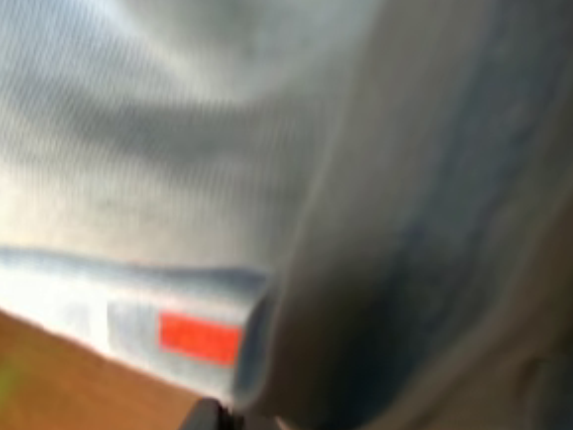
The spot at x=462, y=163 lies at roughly 7 centimeters from the camera.
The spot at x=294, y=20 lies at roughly 7 centimeters from the camera.
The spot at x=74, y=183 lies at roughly 9 centimeters from the camera.
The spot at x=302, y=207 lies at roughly 8 centimeters from the camera.
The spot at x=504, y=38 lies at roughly 7 centimeters from the camera.
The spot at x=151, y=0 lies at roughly 7 centimeters from the camera.
